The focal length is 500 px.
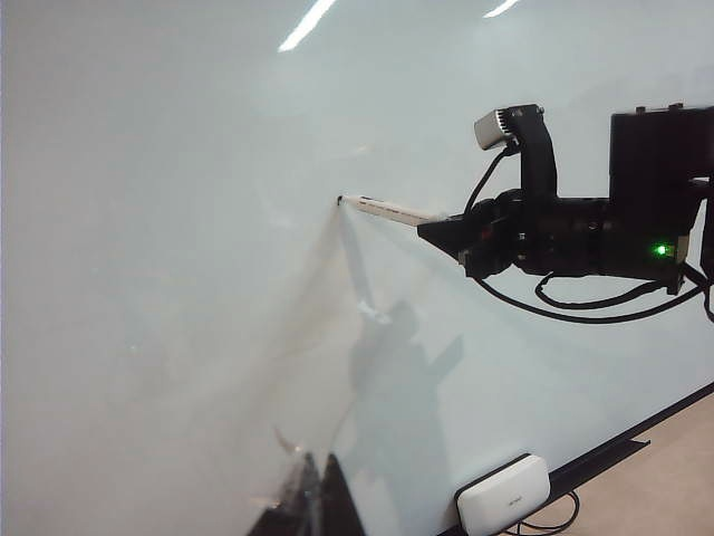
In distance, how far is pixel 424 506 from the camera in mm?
613

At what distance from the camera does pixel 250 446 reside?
52.1 centimetres

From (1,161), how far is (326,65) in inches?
11.73

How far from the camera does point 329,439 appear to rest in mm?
555

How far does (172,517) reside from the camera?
0.497 metres

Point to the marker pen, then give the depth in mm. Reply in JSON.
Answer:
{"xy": [379, 208], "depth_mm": 499}

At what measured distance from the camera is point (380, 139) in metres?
0.542

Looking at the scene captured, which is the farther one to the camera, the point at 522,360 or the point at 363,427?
the point at 522,360

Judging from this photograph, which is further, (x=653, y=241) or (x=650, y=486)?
(x=650, y=486)

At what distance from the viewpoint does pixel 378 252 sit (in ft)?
1.822

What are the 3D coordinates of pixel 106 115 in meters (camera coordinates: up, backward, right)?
(0.132, -0.438, -0.224)

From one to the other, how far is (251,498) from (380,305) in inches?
9.52

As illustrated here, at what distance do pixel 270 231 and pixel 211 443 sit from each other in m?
0.219

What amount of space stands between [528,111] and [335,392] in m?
0.344

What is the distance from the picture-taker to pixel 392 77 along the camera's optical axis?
539 millimetres

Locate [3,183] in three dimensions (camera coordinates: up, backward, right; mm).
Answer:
(70, -415, -296)

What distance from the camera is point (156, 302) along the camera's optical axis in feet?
1.547

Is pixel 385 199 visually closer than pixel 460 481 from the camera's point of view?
Yes

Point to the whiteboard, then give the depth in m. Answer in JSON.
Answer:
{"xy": [169, 336], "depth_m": 0.479}
